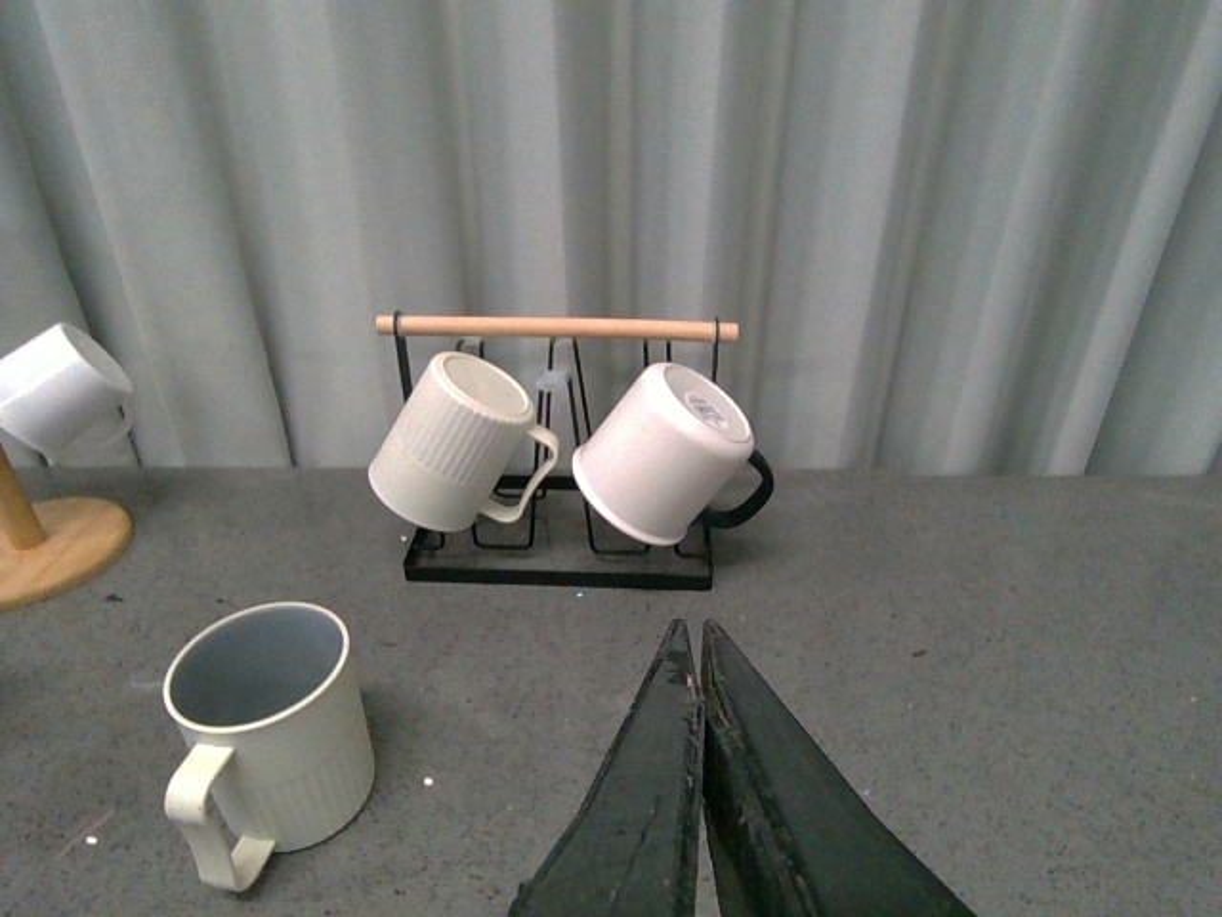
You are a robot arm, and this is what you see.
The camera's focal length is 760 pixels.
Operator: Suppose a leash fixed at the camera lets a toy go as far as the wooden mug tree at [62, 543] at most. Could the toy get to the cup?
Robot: yes
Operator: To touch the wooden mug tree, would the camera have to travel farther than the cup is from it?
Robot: yes
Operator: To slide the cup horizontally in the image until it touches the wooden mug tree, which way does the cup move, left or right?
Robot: left
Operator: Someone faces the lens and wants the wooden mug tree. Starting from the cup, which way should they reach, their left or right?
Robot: right
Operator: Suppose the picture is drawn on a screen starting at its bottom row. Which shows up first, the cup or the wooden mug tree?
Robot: the cup
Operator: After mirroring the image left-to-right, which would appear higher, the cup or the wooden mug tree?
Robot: the wooden mug tree
